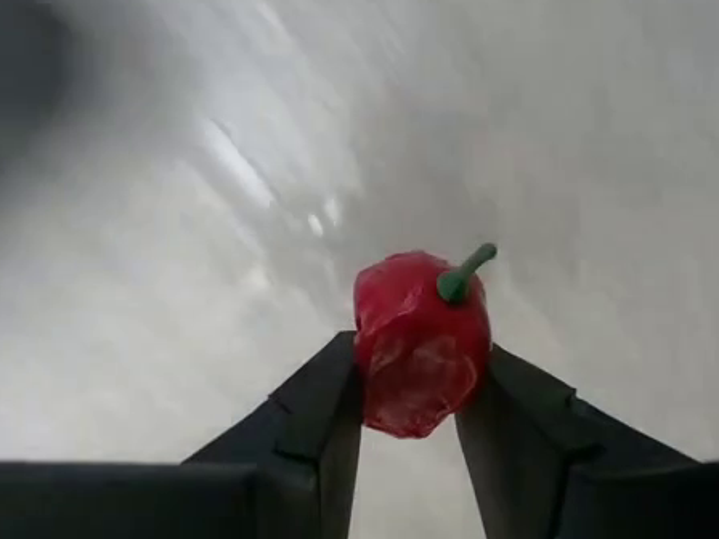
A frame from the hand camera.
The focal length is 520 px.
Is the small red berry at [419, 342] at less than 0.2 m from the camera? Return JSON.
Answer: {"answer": true}
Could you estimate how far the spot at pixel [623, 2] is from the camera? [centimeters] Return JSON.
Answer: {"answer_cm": 14.6}
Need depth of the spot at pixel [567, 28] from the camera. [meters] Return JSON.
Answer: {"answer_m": 0.148}
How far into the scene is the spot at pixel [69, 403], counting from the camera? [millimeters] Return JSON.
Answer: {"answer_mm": 186}
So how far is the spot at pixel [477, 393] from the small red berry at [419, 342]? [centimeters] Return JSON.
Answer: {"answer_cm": 1.7}
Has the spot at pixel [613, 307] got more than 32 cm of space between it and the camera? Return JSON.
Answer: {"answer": false}
